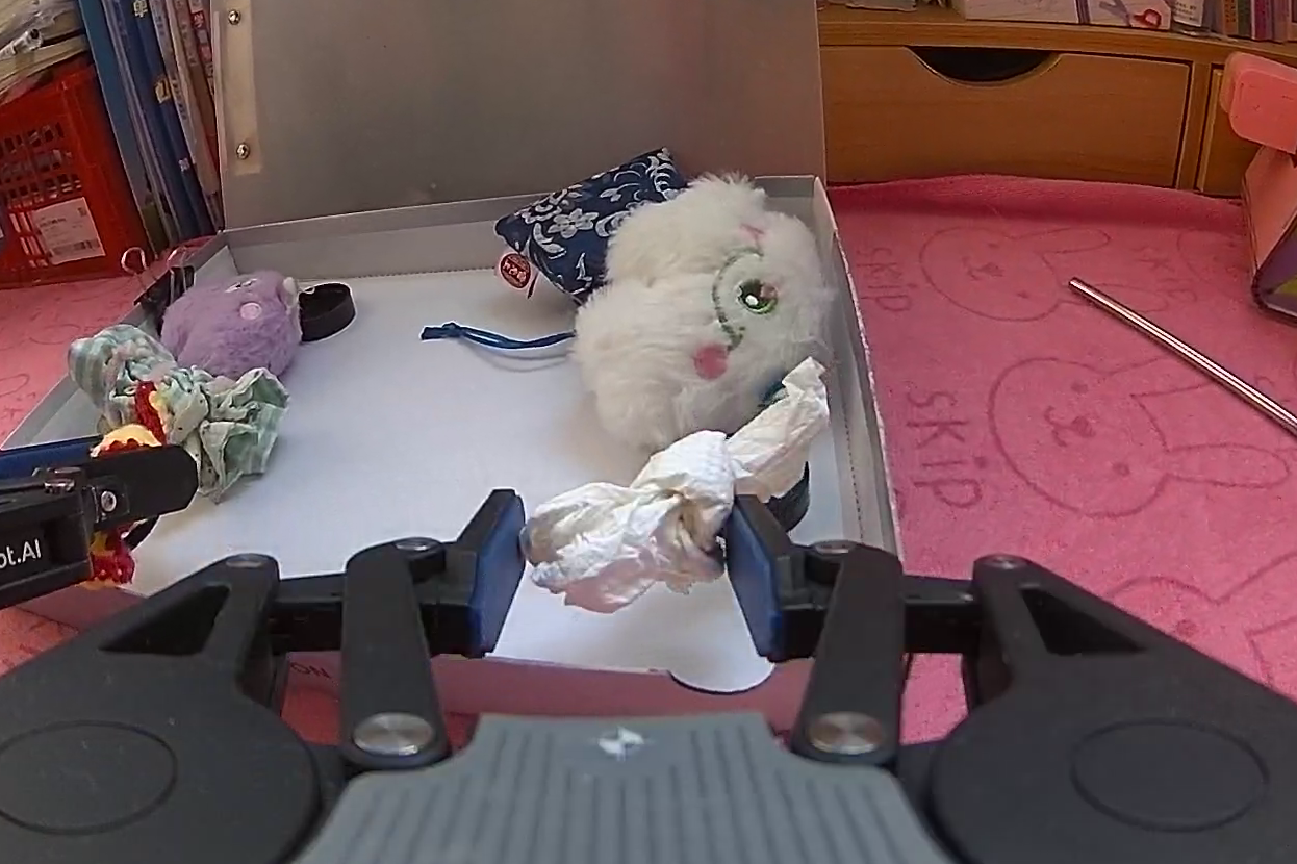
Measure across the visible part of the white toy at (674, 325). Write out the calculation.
Actual span ≈ 8.0 cm
Edges: (580, 370), (819, 257)
Span in pixels = √((819 − 580)² + (370 − 257)²) = 264 px
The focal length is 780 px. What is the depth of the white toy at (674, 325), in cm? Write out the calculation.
Distance from the camera = focal length × actual span / span in pixels = 780 × 8.0 / 264 = 23.6 cm
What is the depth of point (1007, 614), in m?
0.07
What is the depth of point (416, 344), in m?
0.30
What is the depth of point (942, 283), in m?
0.30
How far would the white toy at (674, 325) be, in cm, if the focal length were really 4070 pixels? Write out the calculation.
Distance from the camera = focal length × actual span / span in pixels = 4070 × 8.0 / 264 = 123.3 cm
